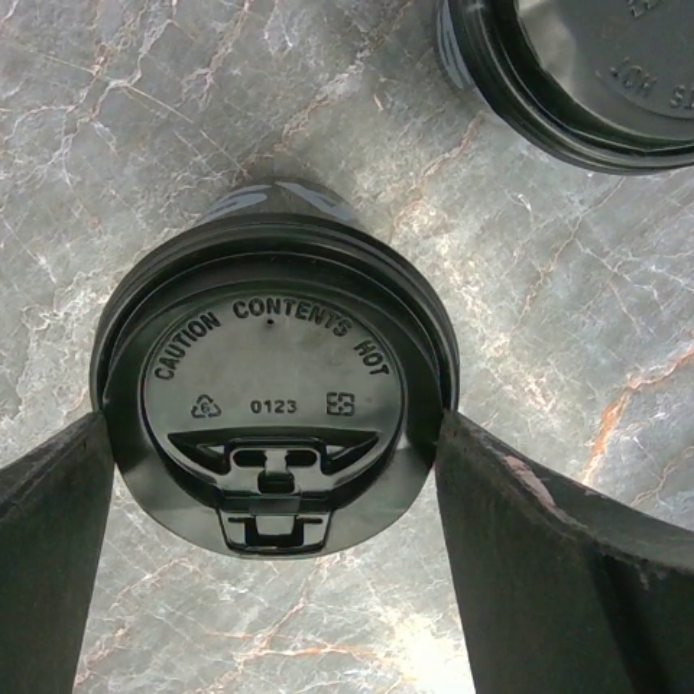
(1) For a two-finger grasp, how wide is the lid seen at [278, 369]? Give it in cm. A rough figure will do. Answer in JSON.
Solution: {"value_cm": 8}
